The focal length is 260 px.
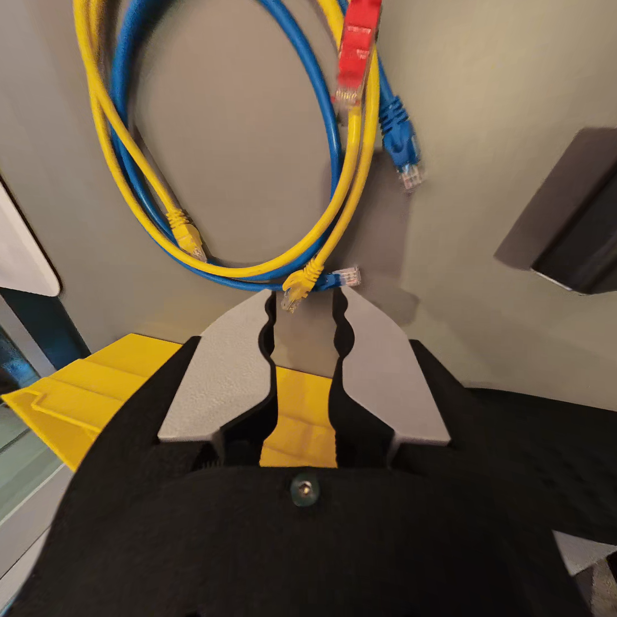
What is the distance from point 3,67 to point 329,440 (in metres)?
0.324

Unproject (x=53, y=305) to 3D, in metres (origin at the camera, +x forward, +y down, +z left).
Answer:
(0.305, -0.003, 0.301)

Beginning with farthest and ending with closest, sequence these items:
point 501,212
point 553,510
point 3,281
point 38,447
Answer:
point 38,447 → point 3,281 → point 553,510 → point 501,212

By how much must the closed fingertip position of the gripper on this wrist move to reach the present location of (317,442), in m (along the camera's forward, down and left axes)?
(0.023, 0.095, -0.007)

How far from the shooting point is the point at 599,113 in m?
0.102

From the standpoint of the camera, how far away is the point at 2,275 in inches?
11.75

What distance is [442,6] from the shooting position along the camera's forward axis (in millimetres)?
101

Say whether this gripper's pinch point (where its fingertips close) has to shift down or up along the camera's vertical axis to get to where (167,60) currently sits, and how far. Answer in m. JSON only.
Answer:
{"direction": "up", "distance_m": 0.124}

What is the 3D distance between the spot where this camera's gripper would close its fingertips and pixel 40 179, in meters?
0.246

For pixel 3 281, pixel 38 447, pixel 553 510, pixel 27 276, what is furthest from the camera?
pixel 38 447

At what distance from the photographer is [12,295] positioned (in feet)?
1.059

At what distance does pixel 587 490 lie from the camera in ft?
0.580

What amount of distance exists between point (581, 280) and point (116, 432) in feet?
0.505

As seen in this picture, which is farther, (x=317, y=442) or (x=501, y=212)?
(x=317, y=442)

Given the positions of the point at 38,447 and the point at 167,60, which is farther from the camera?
the point at 38,447

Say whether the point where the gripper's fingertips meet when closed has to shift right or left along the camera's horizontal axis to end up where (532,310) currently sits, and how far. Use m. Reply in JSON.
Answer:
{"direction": "right", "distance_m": 0.128}

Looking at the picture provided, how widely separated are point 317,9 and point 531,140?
0.108 metres

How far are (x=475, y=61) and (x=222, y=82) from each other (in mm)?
119

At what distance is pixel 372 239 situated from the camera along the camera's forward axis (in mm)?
155

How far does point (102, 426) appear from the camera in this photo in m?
0.173

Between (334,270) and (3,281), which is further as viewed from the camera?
(3,281)

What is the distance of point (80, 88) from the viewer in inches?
6.35

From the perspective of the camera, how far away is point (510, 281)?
0.143m

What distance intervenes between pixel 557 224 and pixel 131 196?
0.245 meters

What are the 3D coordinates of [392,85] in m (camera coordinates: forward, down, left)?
(0.117, -0.101, -0.038)

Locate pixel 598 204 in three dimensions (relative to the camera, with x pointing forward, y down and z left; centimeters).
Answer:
(8.9, -3.6, -10.0)

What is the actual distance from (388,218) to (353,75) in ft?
0.221
